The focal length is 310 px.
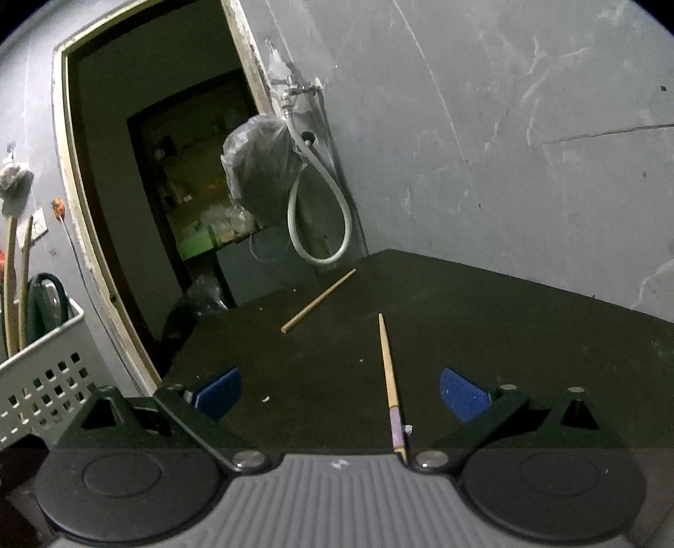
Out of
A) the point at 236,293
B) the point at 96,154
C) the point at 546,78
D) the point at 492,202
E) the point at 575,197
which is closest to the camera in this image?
the point at 546,78

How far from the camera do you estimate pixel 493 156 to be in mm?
292

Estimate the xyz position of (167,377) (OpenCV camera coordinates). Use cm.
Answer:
(-25.9, 12.6, 40.4)

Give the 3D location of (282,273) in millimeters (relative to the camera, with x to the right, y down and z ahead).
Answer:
(-241, -76, 1257)

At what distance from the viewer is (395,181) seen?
55.6cm

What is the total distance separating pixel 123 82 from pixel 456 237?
7.840 feet

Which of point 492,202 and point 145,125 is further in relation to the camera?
point 145,125

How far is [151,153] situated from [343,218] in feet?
6.075

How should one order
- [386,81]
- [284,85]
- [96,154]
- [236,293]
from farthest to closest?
[96,154]
[236,293]
[284,85]
[386,81]

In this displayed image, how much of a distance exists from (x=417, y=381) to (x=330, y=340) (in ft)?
0.465

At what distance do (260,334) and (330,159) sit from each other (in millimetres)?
631

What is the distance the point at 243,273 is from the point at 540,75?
4.020ft

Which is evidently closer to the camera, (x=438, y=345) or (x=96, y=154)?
(x=438, y=345)

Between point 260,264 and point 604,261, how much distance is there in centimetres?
118.9

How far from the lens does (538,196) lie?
25.5 cm

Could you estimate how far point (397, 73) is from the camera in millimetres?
372

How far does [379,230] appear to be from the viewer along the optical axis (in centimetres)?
76.2

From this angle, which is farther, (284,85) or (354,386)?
(284,85)

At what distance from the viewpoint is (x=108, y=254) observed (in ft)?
2.823

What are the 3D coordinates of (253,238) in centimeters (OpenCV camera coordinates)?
(-36.1, -22.2, 123.7)

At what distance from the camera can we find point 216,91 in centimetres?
181.4

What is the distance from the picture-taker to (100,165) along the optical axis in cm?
154.1

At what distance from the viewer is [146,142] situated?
1.784m
